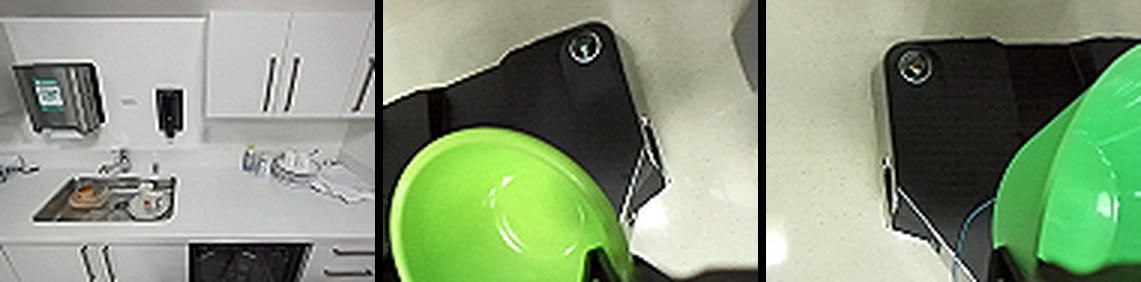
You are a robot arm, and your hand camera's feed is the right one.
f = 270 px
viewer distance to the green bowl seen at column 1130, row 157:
0.182 metres
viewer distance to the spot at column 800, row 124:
0.703 metres
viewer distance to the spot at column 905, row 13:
0.783 metres
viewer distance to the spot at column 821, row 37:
0.732 metres
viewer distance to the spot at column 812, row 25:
0.732 metres
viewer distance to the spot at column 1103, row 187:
0.186 metres
